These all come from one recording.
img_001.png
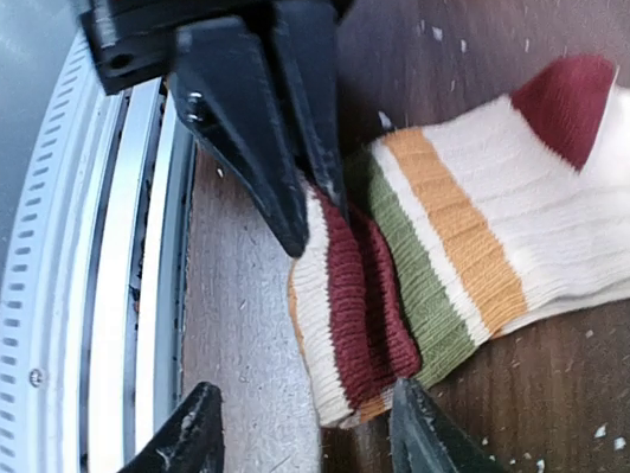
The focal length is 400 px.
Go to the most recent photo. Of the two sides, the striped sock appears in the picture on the right.
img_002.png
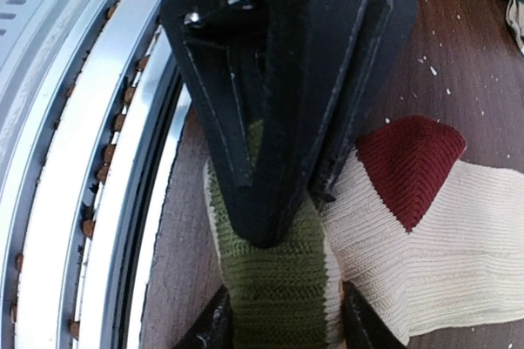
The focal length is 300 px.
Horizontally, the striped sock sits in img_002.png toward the right.
